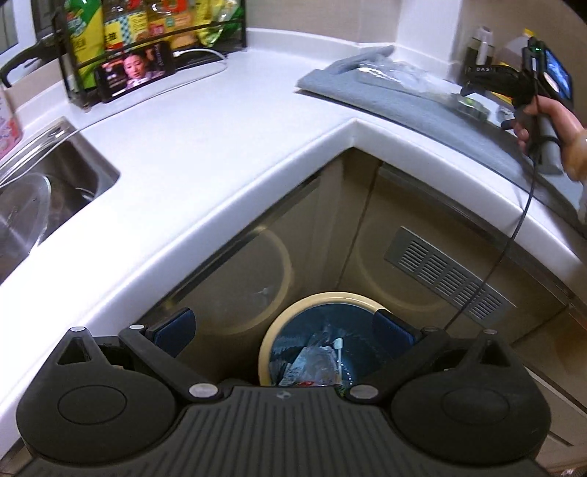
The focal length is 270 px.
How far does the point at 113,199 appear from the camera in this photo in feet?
0.672

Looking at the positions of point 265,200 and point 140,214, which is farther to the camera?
point 265,200

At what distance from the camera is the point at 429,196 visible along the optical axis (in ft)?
1.012

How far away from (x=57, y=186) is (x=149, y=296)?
0.235 metres

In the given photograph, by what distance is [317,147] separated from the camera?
260mm

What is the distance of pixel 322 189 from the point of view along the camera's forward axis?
35.2 centimetres

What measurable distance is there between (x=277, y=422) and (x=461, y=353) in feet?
0.224

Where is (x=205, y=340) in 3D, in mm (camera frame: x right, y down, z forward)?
(-100, 119, 315)

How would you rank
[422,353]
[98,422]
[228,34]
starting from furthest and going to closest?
[228,34] > [422,353] > [98,422]

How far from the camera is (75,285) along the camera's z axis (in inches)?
5.96

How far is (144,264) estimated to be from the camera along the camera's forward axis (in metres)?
0.166

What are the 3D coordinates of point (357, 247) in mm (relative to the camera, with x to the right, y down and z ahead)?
(124, 5, 465)

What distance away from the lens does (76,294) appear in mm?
147

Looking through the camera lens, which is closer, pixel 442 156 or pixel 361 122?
pixel 442 156

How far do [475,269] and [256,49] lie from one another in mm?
636

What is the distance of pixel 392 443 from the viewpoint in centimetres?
4.1

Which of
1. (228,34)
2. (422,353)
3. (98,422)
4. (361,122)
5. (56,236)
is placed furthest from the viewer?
(228,34)

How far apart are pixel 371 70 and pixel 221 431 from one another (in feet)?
1.579

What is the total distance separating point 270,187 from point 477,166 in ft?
0.799

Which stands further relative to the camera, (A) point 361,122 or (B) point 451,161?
(A) point 361,122

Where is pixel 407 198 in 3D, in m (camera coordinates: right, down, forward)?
(0.161, -0.061, 0.335)

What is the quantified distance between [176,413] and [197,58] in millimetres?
598

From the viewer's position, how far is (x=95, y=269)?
6.31 inches
